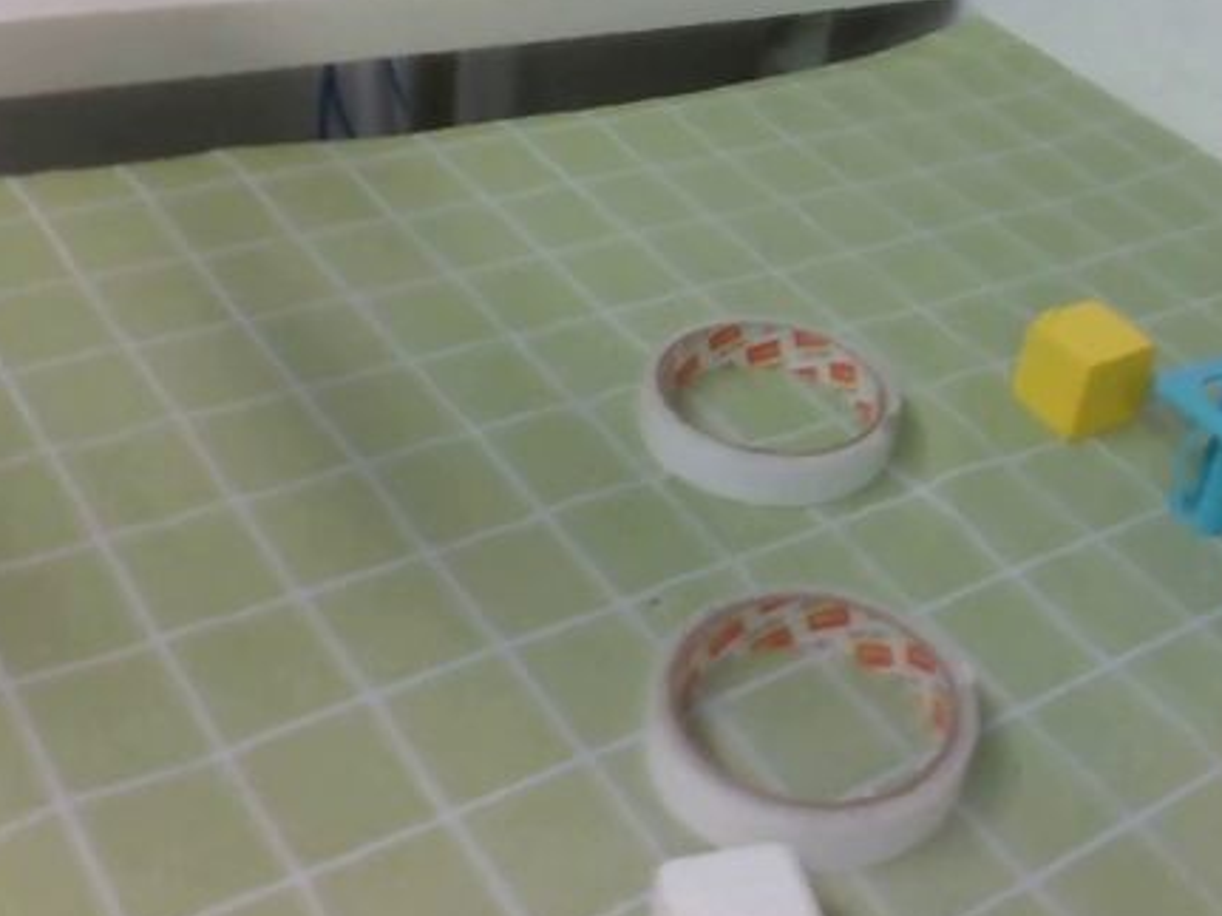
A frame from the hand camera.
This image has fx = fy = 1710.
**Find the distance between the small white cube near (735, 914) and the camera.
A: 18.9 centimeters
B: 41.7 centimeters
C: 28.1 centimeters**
B

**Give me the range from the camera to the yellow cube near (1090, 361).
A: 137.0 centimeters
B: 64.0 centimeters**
B

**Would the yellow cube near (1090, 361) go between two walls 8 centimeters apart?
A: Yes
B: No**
A

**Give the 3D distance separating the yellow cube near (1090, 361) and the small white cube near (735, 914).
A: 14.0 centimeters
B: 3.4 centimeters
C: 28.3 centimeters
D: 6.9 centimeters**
C

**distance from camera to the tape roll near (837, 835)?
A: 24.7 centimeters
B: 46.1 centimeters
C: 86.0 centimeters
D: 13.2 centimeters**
B

